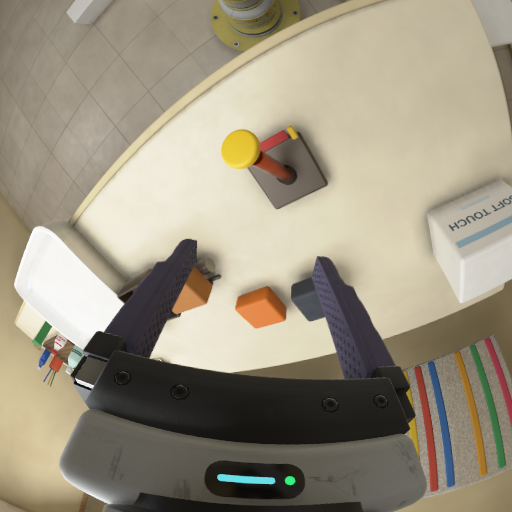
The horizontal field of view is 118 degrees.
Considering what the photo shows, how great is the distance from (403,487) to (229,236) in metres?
0.52

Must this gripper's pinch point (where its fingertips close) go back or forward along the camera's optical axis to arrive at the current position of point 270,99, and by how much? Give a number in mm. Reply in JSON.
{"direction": "forward", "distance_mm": 177}

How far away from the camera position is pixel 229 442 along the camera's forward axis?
4.2 centimetres

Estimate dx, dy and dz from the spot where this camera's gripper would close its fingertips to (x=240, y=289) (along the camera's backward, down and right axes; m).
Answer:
(-0.467, 0.084, -0.040)

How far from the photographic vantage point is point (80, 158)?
4.460 ft

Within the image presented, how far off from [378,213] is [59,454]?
2.96 m

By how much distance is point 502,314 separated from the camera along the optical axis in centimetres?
96.6

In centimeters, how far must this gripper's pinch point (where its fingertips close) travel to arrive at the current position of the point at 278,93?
31.3

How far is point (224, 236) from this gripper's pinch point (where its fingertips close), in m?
0.37

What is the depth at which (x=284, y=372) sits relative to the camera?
172.1 centimetres

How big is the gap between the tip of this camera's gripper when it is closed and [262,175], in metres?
0.28

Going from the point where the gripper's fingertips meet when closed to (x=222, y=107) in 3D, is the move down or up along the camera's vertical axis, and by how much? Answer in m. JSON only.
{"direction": "up", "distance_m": 0.250}

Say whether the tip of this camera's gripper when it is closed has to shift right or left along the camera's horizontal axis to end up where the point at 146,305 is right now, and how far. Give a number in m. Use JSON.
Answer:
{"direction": "left", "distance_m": 0.044}

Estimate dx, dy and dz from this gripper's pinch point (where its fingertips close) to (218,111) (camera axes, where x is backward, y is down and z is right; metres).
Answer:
(-0.198, -0.245, -0.063)

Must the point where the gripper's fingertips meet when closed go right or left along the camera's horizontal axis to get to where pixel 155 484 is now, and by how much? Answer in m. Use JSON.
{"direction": "left", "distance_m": 0.018}

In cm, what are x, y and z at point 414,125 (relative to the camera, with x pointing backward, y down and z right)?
(-32.7, -22.6, 27.4)

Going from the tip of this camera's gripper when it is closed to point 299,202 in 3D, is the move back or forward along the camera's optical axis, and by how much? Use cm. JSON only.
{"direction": "forward", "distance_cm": 29.2}

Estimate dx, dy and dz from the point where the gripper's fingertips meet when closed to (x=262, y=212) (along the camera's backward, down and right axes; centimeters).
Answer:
(-31.6, -8.8, 1.3)

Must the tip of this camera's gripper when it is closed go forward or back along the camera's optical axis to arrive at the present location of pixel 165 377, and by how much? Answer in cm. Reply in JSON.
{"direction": "back", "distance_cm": 11.4}

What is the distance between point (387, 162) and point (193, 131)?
13.81 inches
